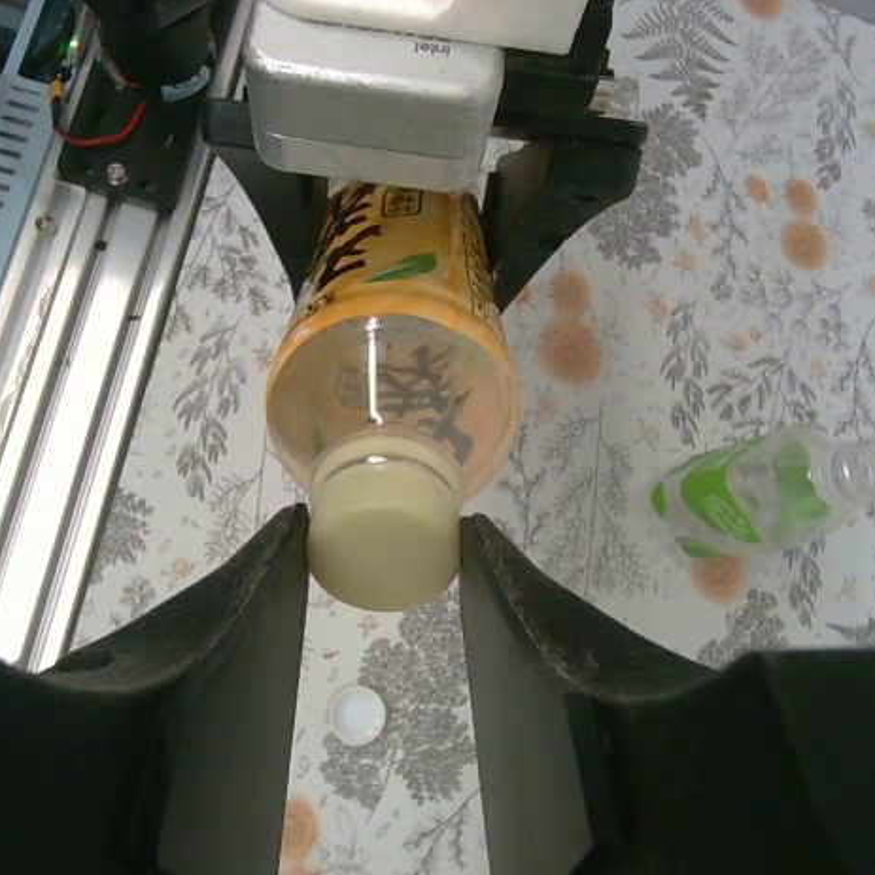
(1) If the gripper were lined up over the white cap at (354, 711) but meant to reach the green bottle at (737, 497), which way should it shift in the image, right or left?
Solution: right
(2) From the camera's perspective, is 'to the left of the pale yellow cap at (384, 560)' a wrong description of where the green bottle at (737, 497) is?
Solution: yes
